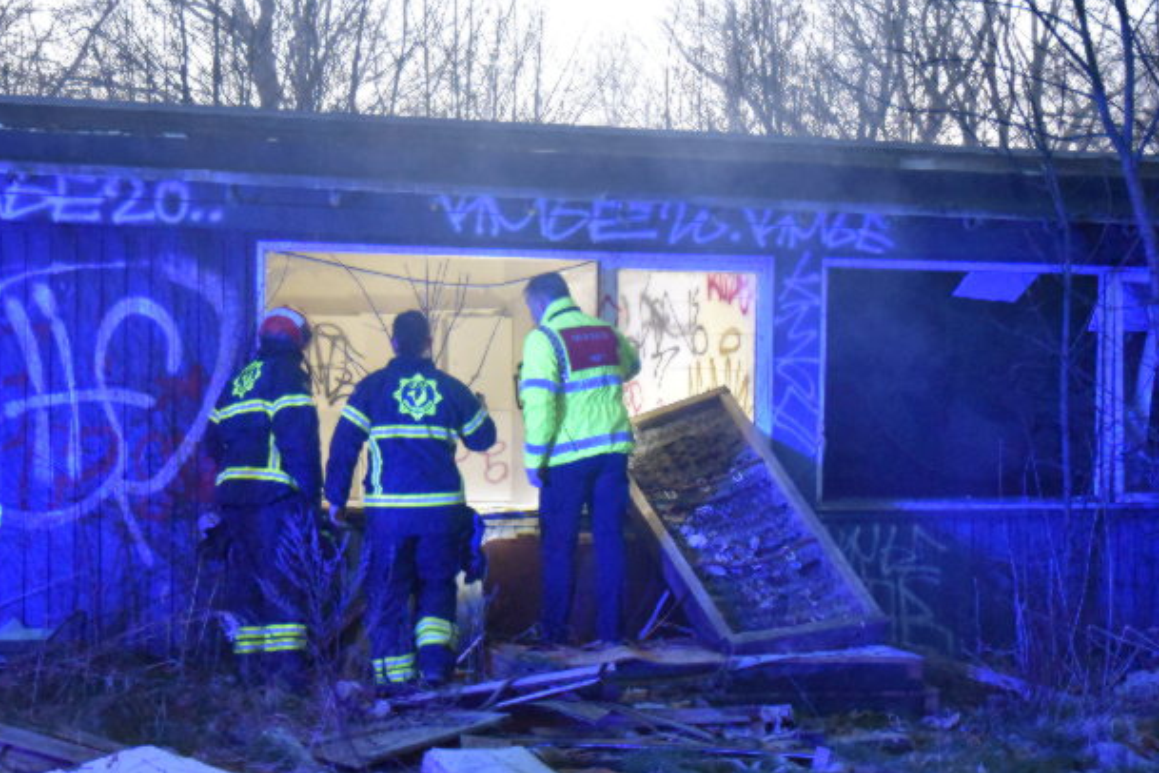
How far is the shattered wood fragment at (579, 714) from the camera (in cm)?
603.5
